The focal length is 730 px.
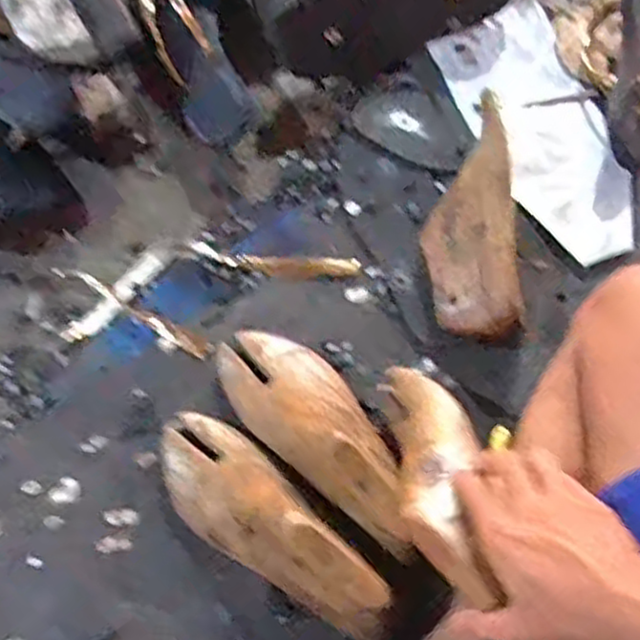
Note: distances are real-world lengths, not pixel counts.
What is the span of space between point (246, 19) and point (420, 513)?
557 millimetres

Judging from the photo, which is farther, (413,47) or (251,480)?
(413,47)

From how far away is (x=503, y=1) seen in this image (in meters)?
0.748

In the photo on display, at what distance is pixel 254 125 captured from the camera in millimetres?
749

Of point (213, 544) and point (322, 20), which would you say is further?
point (322, 20)

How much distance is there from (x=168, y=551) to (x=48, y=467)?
0.417ft

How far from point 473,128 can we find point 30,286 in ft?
1.447

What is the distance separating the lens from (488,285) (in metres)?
0.607

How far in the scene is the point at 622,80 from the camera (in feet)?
2.290

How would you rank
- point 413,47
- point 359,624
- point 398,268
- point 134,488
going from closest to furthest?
point 359,624 < point 134,488 < point 398,268 < point 413,47

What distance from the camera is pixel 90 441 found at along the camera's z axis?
0.631 metres

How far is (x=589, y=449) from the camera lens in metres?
0.499

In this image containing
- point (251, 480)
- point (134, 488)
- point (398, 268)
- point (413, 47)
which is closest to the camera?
point (251, 480)

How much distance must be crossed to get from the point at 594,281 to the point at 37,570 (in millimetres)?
532

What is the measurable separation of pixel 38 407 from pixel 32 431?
0.023 m

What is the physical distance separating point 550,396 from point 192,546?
1.006 ft

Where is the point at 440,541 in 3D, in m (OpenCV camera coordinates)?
(0.079, 0.146, 0.463)

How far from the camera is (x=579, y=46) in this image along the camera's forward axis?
0.742 metres

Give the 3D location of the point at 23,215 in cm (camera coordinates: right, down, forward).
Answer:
(-26.8, -9.1, 71.7)

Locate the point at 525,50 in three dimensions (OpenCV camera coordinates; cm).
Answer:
(20.9, -26.8, 75.9)

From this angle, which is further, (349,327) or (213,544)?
(349,327)

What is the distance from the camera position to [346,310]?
0.662m

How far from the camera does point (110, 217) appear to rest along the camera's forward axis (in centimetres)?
73.6
